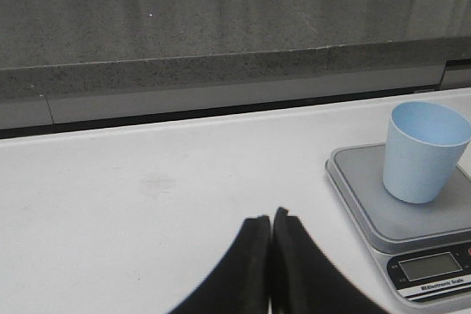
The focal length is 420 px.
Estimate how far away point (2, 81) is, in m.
0.48
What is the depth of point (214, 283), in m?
0.08
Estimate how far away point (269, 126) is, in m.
0.58
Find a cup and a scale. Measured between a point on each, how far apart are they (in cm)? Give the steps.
Cup: at (428, 164), depth ≈ 38.1 cm
Scale: at (444, 250), depth ≈ 40.0 cm
Gap in the image plane ≈ 8.4 cm
Depth gap = 40.0 − 38.1 = 1.9 cm
Total distance = √(gap in the image plane² + depth gap²) = √(8.4² + 1.9²) = 8.6 cm
